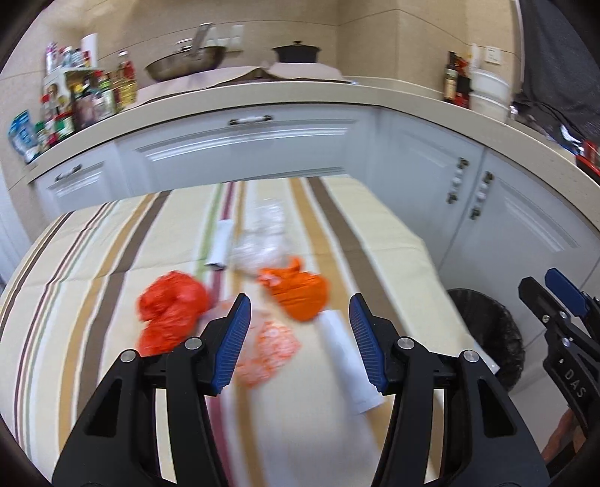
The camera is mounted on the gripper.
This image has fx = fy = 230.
camera proximity the white roll at (350, 364) vs the small white tube at (221, 242) - the white roll
depth at the printed orange-white packet at (270, 353) - 6.2 inches
distance from camera to point (392, 286) - 8.5 inches
range offset the beige counter at (263, 94) behind point (273, 289) - 12.3 inches
the red crumpled bag at (170, 310)-point (378, 195) closer to camera - the red crumpled bag at (170, 310)
the orange wrapper at (300, 291) depth estimate - 6.8 inches
depth to point (377, 399) - 5.1 inches
